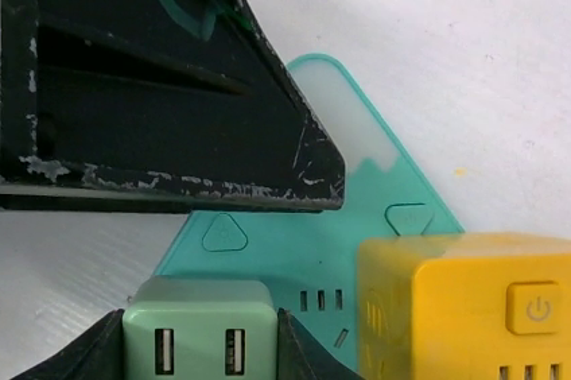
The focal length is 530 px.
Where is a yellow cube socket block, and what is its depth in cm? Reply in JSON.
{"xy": [488, 325], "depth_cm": 13.0}
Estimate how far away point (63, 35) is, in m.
0.086
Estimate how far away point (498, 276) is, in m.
0.129
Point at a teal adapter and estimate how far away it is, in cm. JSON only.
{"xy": [201, 337], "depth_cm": 13.3}
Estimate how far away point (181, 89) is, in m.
0.105
